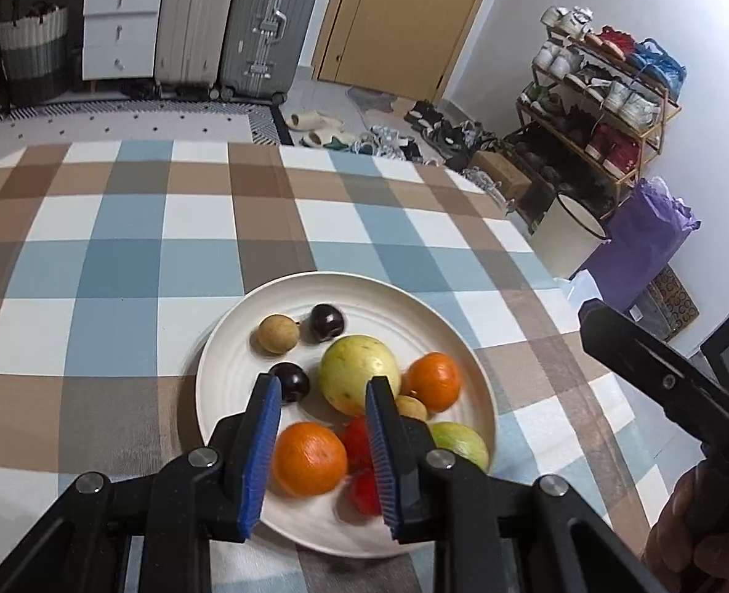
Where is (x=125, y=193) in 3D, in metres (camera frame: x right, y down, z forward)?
(-0.224, -0.098, 0.298)

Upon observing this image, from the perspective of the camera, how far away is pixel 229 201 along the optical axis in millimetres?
339

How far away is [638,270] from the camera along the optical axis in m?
1.12

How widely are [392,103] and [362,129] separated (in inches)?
23.61

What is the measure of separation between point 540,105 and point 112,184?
1.68m

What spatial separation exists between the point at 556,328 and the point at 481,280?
0.11 metres

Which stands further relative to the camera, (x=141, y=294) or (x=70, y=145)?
(x=70, y=145)

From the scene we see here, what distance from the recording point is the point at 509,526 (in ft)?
0.22

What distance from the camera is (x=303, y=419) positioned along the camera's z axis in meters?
0.22

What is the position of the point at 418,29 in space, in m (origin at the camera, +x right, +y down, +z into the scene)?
(0.383, -1.633, 1.910)

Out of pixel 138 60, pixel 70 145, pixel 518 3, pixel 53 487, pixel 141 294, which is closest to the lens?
pixel 53 487

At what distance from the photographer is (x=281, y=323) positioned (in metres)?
0.24

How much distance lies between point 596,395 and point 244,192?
425 mm

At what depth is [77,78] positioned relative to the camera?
1.15 metres

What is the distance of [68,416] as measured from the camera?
0.539 ft

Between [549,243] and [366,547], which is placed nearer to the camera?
[366,547]

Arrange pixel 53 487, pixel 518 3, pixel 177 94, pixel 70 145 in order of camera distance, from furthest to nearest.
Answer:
pixel 518 3
pixel 177 94
pixel 70 145
pixel 53 487

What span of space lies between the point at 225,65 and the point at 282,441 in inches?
66.79

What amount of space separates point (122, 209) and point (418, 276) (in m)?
0.28

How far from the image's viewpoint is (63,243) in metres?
0.24

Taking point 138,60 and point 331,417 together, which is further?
point 138,60

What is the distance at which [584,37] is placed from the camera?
1092mm

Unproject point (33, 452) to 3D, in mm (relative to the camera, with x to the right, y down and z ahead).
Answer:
(-185, 92, 140)
